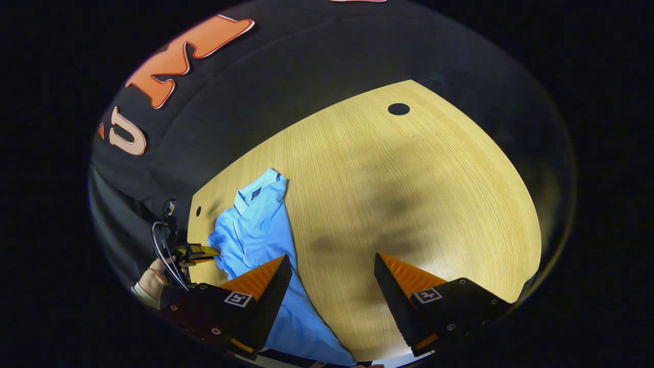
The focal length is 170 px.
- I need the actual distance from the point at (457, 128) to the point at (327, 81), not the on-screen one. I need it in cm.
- 34.3 cm
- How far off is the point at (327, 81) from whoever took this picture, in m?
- 0.352 m
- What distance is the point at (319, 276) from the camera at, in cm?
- 23.8 cm
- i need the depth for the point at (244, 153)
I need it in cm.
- 54.1 cm
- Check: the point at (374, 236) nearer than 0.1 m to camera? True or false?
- False
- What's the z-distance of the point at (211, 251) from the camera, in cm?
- 34.4 cm
